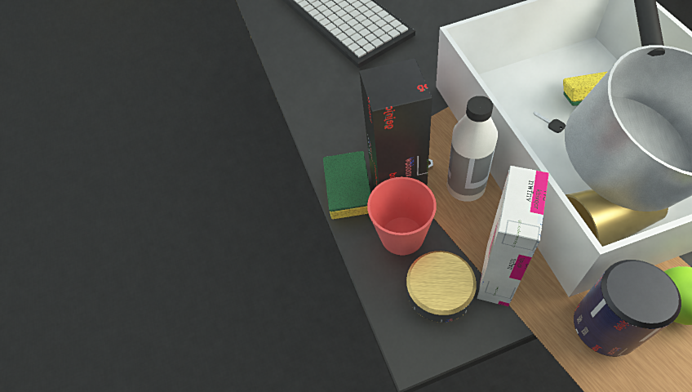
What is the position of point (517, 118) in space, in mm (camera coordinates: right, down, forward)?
(269, -121, 765)

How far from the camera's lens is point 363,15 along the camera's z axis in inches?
36.61

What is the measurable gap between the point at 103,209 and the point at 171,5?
1195 mm

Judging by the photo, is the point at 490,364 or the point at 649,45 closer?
the point at 649,45

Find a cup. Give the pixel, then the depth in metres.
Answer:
(401, 213), 0.686 metres

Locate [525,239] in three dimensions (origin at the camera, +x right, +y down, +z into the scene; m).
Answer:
(0.172, 0.042, 0.468)

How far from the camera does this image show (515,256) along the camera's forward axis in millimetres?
501

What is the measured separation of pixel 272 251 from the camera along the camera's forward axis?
161.9 cm

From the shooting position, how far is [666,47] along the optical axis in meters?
0.560

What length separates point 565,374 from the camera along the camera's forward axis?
1319 mm

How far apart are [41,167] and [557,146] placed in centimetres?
194.9

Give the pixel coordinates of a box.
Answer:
(397, 121)

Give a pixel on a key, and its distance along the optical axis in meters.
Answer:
(552, 124), 0.747 meters

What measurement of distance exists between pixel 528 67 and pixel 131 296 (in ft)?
4.503

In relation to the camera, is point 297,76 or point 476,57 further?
point 297,76

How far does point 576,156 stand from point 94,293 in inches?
61.00

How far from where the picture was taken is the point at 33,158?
197.0cm

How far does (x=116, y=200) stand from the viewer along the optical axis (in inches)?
71.14

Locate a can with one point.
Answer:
(441,286)

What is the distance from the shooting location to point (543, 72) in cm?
81.3

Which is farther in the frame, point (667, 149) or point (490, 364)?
point (490, 364)
